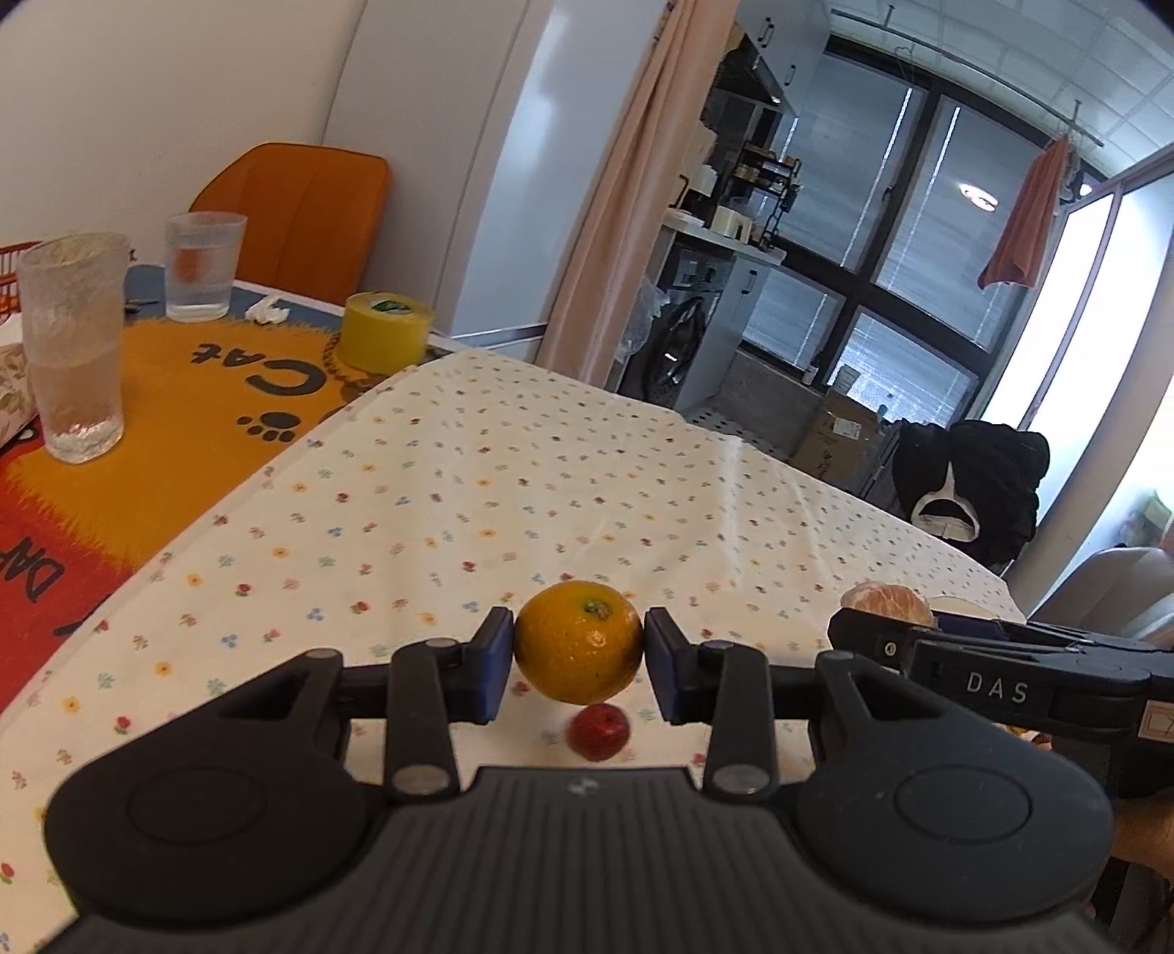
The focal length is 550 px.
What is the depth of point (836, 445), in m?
2.323
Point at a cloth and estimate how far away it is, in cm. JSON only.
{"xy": [483, 478], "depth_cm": 34.8}
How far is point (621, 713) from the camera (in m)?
0.213
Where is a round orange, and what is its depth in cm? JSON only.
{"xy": [577, 634], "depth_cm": 13.6}
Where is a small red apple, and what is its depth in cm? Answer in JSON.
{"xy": [596, 733], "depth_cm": 20.1}
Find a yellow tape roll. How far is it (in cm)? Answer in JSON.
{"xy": [385, 329], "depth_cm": 41.2}
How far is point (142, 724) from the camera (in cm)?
14.0
